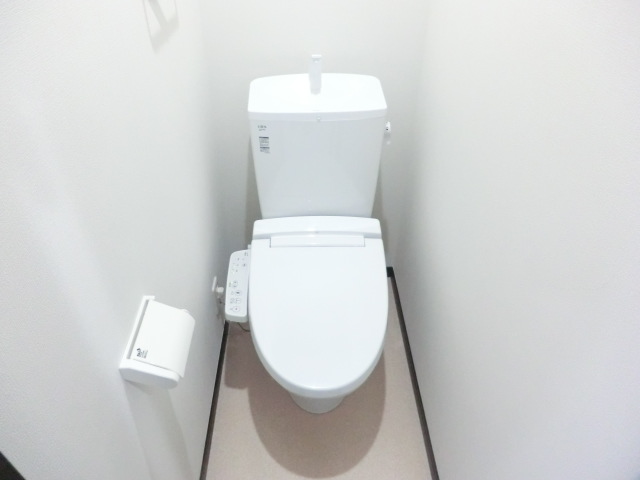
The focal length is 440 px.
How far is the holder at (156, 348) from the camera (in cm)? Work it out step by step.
Endpoints: (173, 306), (145, 385)
Physical span ≈ 15.8 cm
Apparent span = sqrt((173 - 145)^2 + (385 - 306)^2) = 84 px
Depth = focal length * physical span / apparent span = 440 * 15.8 / 84 = 82.8 cm
